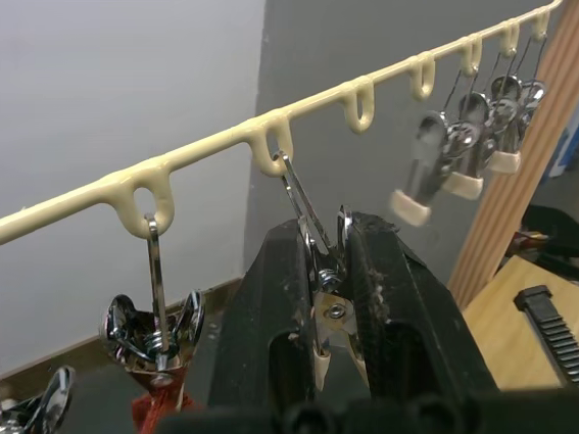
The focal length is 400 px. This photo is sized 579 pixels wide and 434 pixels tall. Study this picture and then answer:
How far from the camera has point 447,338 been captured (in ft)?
0.21

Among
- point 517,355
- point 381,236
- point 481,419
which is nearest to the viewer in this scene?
point 481,419

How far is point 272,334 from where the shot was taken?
0.214ft

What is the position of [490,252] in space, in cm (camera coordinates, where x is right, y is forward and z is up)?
(23.8, 46.3, -4.2)

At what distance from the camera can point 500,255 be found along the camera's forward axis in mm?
457

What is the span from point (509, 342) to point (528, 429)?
0.41m

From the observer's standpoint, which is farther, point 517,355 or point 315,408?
point 517,355

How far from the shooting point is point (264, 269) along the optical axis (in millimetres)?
79

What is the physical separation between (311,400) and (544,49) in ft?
1.46

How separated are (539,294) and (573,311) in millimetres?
268

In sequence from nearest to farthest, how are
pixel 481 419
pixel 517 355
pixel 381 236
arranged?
pixel 481 419, pixel 381 236, pixel 517 355

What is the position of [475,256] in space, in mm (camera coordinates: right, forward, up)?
(226, 476, -48)

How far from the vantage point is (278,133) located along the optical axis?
11.6 centimetres

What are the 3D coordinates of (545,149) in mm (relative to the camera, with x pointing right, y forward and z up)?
(265, 399, 70)

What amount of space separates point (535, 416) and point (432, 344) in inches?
0.67

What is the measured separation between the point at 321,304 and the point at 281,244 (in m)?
0.02

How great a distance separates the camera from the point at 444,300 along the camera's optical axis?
0.227 feet

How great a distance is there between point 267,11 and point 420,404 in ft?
3.03

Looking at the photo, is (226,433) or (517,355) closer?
(226,433)

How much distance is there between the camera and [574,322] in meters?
0.43

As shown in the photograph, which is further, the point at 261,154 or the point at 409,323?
the point at 261,154

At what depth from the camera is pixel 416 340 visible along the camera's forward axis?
6.3 cm

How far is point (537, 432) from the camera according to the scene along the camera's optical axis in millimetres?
45
